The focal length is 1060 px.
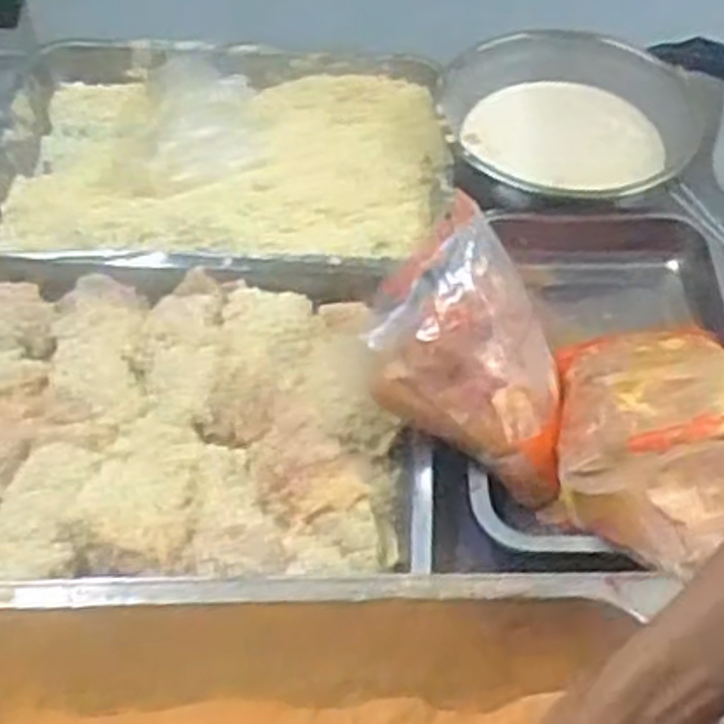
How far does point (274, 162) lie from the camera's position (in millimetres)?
896

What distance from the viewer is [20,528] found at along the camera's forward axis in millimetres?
685

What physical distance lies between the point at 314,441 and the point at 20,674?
0.210 meters

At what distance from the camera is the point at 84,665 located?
610 mm

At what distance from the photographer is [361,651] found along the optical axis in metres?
0.597

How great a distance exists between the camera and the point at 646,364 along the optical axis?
28.80 inches

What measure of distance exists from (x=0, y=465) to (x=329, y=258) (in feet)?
0.876

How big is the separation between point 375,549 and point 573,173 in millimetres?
368

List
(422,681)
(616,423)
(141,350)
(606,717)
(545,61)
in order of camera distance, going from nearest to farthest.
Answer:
(606,717) < (422,681) < (616,423) < (141,350) < (545,61)

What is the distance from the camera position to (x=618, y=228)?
85.7cm

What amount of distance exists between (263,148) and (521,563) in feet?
1.368

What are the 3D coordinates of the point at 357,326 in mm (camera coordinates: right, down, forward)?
(-2, -27, 787)

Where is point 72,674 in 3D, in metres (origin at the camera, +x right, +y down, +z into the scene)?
(-0.150, 0.162, 0.616)

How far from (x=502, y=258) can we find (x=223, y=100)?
0.339 meters

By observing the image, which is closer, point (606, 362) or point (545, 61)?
point (606, 362)

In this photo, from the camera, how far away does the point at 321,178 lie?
895 mm

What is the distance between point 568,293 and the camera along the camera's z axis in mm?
863

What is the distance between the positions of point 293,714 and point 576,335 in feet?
1.241

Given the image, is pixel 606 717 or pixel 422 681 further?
pixel 422 681

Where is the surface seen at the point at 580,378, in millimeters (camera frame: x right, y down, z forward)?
(154, 12, 744)

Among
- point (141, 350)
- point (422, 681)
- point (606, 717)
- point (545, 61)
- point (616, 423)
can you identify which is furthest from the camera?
point (545, 61)

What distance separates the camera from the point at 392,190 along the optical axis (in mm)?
899

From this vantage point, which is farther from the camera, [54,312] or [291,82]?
[291,82]
